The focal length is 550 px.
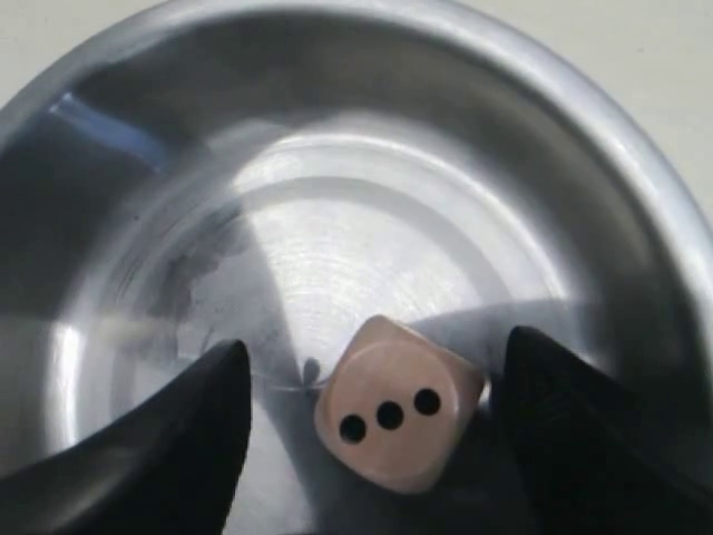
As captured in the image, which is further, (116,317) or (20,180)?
(116,317)

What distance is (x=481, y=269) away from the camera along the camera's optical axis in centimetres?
14.0

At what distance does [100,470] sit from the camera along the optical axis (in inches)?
2.65

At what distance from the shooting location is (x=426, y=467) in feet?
0.353

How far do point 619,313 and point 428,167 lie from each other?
5.9 cm

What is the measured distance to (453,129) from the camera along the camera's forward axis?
0.445 feet

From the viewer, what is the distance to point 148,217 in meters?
0.159

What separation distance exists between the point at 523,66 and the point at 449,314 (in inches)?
2.54

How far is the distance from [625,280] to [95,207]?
0.132m

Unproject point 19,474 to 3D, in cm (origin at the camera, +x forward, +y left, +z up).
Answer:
(6.7, 4.1, -2.8)

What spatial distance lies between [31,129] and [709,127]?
0.533 ft

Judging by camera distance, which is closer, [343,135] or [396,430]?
[396,430]

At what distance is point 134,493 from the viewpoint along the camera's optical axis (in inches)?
2.53

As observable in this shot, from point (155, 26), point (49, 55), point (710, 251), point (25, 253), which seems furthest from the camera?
point (49, 55)

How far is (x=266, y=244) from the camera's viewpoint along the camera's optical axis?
0.508 ft

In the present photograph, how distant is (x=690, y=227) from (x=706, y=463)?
4.2 centimetres

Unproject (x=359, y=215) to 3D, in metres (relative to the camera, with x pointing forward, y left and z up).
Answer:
(0.150, -0.001, 0.008)

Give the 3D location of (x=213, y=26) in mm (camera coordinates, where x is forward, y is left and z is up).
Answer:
(122, 31, 48)

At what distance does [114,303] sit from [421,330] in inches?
3.50

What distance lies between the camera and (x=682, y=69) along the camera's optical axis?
0.463 ft

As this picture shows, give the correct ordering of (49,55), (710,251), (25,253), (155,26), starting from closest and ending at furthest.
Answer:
(710,251), (155,26), (25,253), (49,55)

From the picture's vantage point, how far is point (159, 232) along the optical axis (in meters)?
0.160
